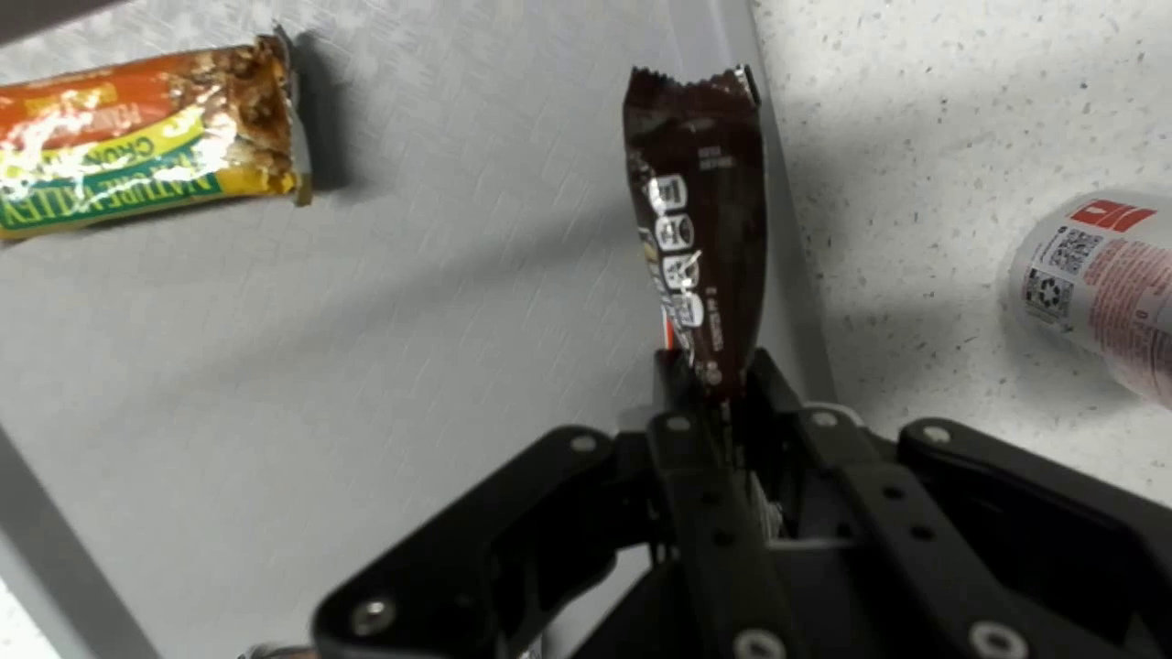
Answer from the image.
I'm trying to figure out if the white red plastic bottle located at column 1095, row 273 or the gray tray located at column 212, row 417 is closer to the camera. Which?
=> The white red plastic bottle
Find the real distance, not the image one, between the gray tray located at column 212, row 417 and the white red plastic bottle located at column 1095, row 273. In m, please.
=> Approximately 0.293 m
